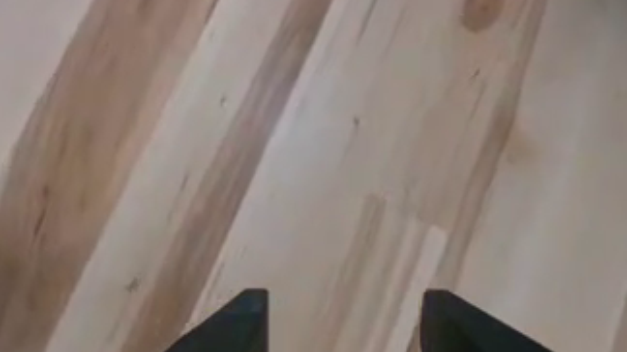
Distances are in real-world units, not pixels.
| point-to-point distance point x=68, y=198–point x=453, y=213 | 16.1 centimeters. |
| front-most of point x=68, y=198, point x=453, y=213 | Point x=68, y=198. |
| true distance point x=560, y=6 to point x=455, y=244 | 13.3 centimeters. |
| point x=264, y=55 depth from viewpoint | 26.9 centimeters. |
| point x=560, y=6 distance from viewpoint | 31.4 centimeters. |
